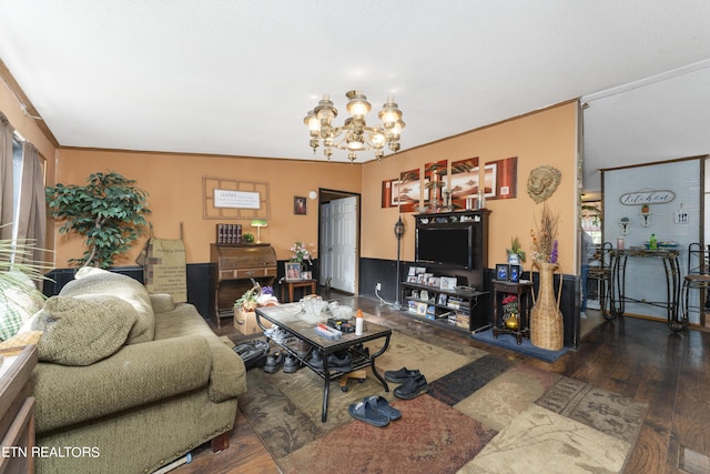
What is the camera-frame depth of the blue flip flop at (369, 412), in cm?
199.3
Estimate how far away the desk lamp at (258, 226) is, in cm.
466.4
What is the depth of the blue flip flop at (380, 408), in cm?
205.9
